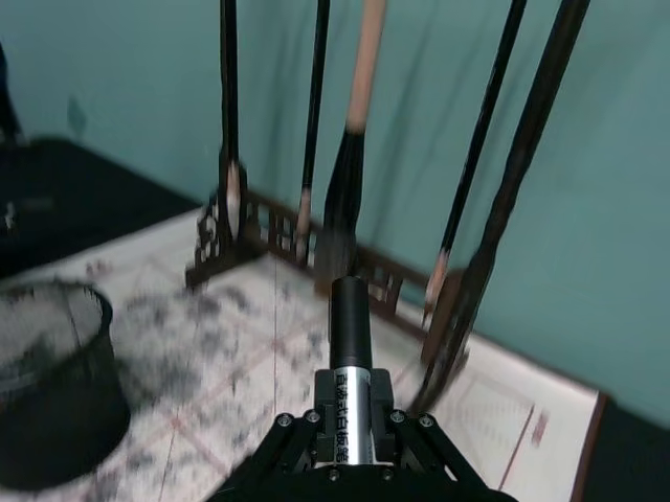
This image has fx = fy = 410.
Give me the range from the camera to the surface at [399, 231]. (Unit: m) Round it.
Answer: About 0.43 metres.
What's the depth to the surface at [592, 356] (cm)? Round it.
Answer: About 36 centimetres.
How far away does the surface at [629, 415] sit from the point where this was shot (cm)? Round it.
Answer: About 34 centimetres.
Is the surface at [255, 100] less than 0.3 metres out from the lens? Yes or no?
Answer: No.
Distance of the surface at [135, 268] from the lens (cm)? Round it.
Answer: About 44 centimetres.
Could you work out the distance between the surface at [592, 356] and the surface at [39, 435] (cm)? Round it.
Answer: About 41 centimetres.
